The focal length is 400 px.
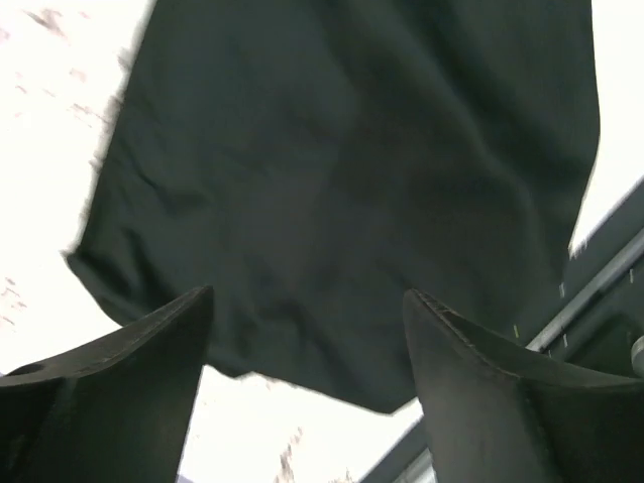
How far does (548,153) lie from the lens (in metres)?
0.228

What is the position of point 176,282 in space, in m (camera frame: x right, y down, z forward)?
(-0.110, 0.031, 0.298)

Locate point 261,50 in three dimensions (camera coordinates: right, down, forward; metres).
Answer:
(-0.036, -0.116, 0.240)

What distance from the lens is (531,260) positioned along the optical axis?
0.818ft

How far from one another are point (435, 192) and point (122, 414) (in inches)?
8.29

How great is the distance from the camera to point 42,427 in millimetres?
60

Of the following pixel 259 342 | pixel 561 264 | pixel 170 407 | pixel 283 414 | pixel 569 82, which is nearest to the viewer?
pixel 170 407

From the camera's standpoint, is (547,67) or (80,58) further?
(80,58)

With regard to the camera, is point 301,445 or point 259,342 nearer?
point 259,342

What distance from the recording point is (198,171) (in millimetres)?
271

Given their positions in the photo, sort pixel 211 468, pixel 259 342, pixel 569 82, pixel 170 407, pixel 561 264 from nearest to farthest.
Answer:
pixel 170 407 → pixel 569 82 → pixel 561 264 → pixel 259 342 → pixel 211 468

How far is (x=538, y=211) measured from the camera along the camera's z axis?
238 mm

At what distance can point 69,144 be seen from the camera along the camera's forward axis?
0.283m

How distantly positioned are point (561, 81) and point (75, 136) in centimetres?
31.5

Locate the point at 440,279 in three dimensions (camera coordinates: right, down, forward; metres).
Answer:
(0.079, 0.026, 0.264)

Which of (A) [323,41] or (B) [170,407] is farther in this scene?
(A) [323,41]

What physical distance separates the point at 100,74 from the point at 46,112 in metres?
0.053

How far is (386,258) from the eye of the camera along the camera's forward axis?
266mm

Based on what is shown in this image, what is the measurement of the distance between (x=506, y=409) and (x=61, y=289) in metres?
0.363

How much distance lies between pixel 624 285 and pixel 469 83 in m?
0.166

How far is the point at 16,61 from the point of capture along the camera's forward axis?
0.269 meters

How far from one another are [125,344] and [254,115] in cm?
19.2

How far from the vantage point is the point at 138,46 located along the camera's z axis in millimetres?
252
